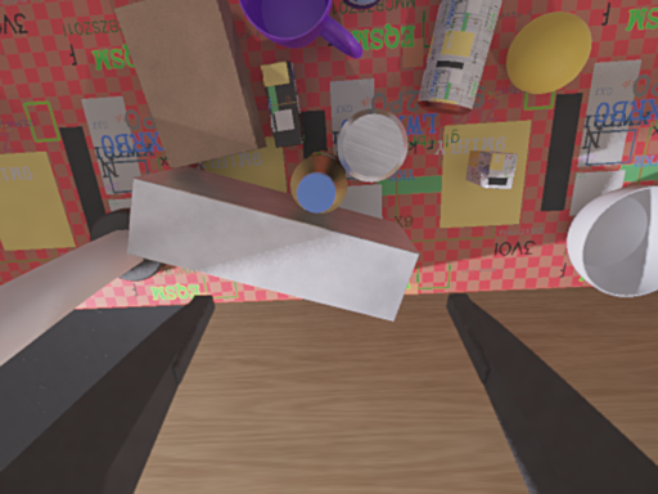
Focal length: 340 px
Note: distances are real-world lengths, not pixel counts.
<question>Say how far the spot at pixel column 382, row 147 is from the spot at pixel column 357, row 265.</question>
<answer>Approx. 108 millimetres.</answer>
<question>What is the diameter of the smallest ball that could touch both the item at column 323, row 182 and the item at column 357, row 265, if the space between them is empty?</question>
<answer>Approx. 7 millimetres.</answer>
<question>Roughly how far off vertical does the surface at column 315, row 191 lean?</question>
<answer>Approx. 90 degrees.</answer>
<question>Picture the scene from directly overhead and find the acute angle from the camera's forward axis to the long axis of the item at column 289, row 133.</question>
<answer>Approx. 12 degrees.</answer>
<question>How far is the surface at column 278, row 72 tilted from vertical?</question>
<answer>Approx. 90 degrees.</answer>
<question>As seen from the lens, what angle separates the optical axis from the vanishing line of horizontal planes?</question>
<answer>Approx. 72 degrees.</answer>
